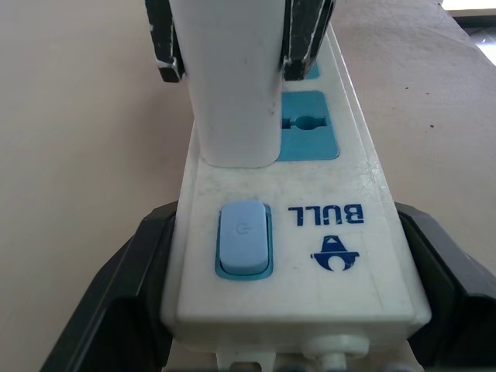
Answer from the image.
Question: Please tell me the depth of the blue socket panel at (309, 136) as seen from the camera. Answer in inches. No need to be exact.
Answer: 4

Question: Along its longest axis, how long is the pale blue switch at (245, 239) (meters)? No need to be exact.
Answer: 0.02

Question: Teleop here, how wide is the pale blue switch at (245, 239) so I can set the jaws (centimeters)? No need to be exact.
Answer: 1

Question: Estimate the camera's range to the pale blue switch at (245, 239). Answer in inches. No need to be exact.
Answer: 3

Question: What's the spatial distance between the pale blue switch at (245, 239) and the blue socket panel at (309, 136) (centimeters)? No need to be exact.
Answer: 4

